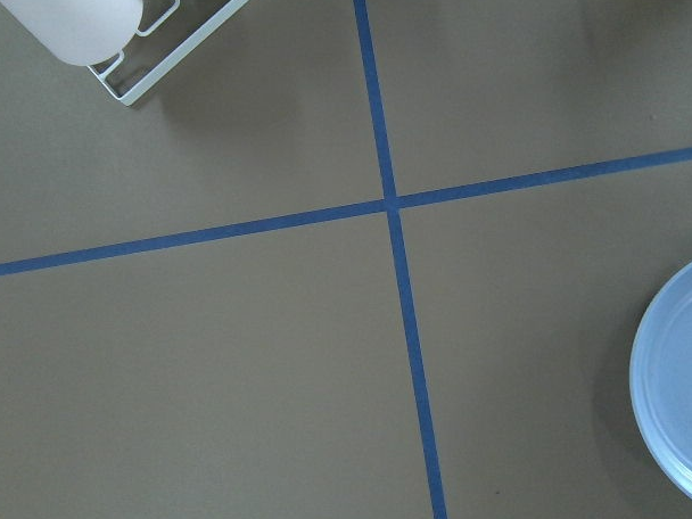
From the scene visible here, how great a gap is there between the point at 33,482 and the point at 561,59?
1.765 feet

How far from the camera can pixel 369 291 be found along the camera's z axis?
0.41 m

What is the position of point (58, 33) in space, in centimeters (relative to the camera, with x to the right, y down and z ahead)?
(-19.1, -15.0, 35.2)

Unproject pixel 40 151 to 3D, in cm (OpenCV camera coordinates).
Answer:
(-25.8, -9.1, 44.8)

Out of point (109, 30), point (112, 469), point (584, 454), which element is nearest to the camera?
point (109, 30)

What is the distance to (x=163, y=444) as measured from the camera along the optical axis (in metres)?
0.42

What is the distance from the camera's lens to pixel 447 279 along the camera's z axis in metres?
0.41

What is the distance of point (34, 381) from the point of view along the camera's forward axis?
43.4cm

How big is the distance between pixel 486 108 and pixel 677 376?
9.62 inches

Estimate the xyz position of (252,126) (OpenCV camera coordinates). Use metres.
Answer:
(-0.076, -0.108, 0.430)

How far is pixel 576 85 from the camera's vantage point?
406 mm

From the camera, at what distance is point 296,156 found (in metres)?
0.42

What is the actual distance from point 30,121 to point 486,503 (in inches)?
18.96

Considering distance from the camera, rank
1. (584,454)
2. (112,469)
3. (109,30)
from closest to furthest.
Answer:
(109,30) < (584,454) < (112,469)

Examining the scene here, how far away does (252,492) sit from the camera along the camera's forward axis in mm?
410

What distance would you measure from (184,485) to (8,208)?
27.3 cm

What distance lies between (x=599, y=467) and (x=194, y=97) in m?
0.43

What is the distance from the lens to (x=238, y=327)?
16.53 inches

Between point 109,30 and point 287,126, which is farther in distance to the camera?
point 287,126

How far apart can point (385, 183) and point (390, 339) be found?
0.12 meters

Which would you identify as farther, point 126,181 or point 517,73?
point 126,181

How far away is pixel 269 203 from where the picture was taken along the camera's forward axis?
0.42 metres
